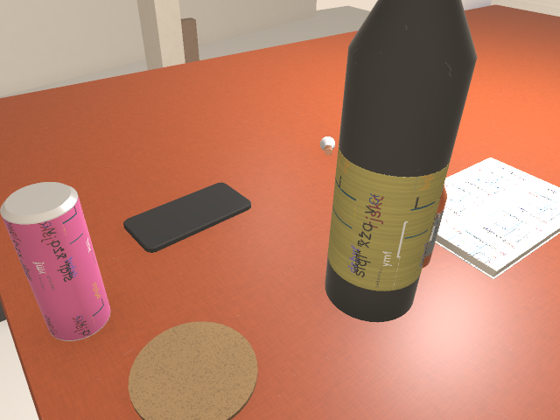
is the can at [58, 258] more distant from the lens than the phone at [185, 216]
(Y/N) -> N
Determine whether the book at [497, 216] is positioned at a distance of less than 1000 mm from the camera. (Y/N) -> Y
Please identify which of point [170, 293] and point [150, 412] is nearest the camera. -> point [150, 412]
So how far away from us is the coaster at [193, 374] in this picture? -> 365 mm
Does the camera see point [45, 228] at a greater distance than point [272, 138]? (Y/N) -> N
